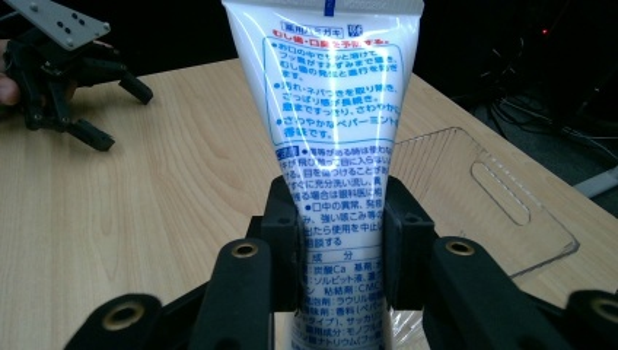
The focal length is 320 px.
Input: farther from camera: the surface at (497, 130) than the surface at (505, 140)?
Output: Yes
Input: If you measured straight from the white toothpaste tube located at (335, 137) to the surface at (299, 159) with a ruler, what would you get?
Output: 1.1cm
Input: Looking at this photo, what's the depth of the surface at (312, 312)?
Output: 8.3cm
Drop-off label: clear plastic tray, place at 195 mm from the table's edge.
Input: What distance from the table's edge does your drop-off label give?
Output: The label gives 195 mm from the table's edge.
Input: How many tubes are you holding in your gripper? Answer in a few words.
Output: Just one tube
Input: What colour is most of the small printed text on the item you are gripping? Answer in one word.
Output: Blue
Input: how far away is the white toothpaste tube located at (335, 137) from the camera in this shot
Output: 8.2cm
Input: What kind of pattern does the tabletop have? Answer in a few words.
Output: Light wood grain
